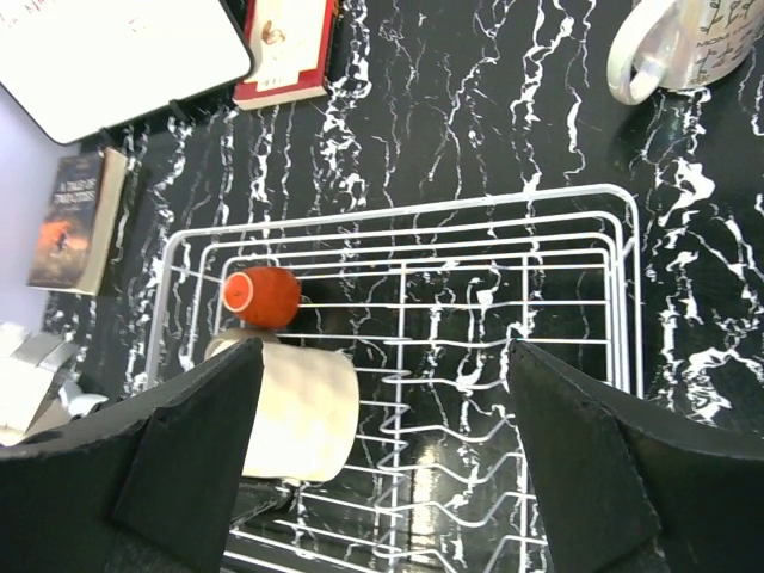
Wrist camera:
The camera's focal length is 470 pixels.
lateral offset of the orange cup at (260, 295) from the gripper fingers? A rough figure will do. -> 4 in left.
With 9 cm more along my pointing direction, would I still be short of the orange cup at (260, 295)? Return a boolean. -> True
